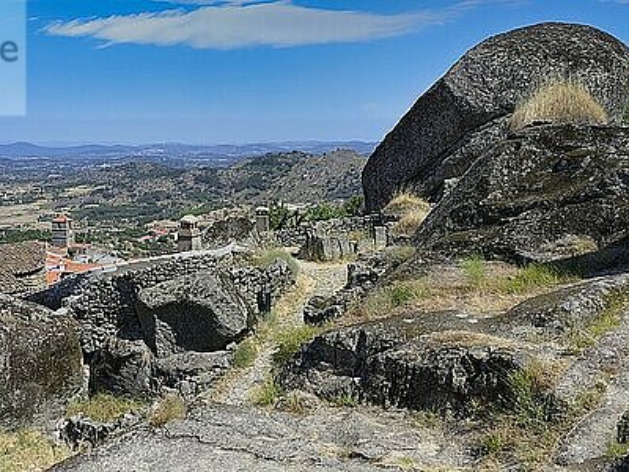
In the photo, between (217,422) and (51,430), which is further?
(51,430)

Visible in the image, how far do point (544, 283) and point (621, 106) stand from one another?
11930 millimetres

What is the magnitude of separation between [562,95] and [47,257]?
53.6 ft

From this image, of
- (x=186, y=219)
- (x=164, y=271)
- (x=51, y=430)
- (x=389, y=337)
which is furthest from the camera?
(x=186, y=219)

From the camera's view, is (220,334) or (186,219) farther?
(186,219)

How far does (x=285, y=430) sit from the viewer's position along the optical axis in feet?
24.6

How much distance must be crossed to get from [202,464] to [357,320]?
4076 millimetres

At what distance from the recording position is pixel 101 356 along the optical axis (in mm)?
12945

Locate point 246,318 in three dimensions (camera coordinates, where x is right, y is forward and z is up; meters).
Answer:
(-1.12, 13.55, -1.34)

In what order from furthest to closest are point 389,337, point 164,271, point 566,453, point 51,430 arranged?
point 164,271, point 51,430, point 389,337, point 566,453

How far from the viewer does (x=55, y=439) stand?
1094 centimetres

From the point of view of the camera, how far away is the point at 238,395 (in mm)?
10382

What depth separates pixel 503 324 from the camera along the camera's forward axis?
29.1 ft

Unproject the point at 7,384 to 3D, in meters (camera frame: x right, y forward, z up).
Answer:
(-4.52, 12.02, -2.19)

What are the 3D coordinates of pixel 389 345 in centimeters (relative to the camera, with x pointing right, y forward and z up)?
(79, 894, -116)

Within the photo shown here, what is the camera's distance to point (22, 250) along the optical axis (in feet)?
84.5

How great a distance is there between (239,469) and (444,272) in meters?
5.40

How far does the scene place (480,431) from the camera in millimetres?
7318

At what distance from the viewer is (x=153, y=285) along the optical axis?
14.0m

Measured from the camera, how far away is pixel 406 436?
24.3 ft

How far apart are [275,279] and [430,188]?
21.0 feet

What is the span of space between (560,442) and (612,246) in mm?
5208
